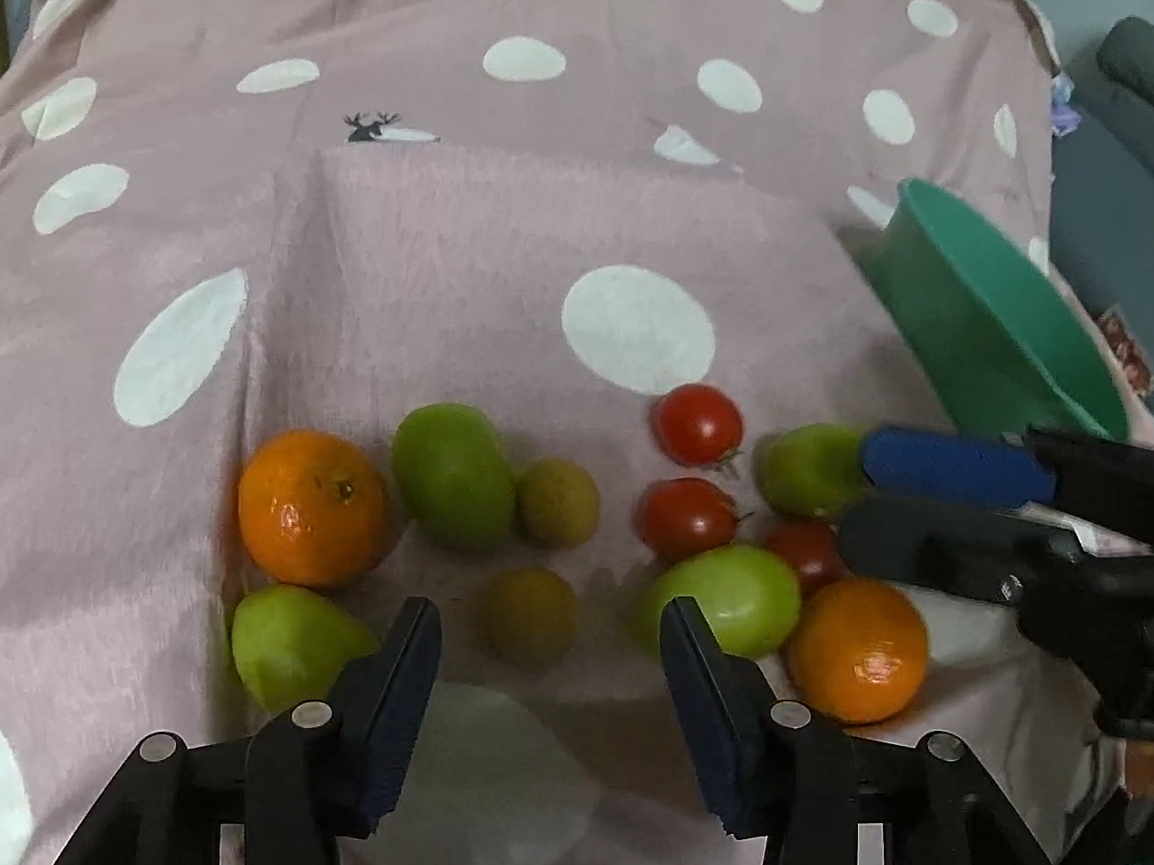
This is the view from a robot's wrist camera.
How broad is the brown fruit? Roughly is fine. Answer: 1 inch
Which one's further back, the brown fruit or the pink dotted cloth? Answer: the pink dotted cloth
